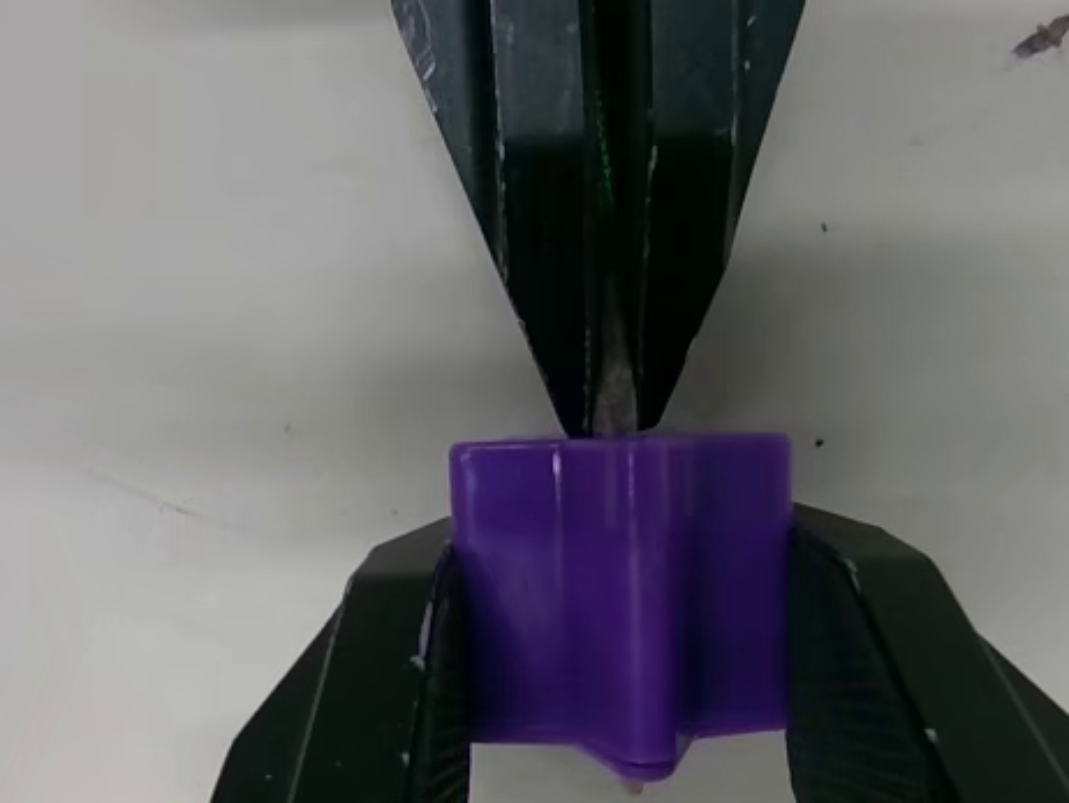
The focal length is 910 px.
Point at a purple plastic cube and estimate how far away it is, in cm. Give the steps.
Pixel: (621, 582)
Edge pixels: (619, 436), (632, 780)
Apparent span = √((632 - 619)² + (780 - 436)²) = 344 px
True span ≈ 3.0 cm
Depth = focal length · true span / apparent span = 910 · 3.0 / 344 = 7.9 cm
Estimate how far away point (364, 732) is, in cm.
6.3
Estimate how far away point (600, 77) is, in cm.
7.5
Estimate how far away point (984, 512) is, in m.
0.101
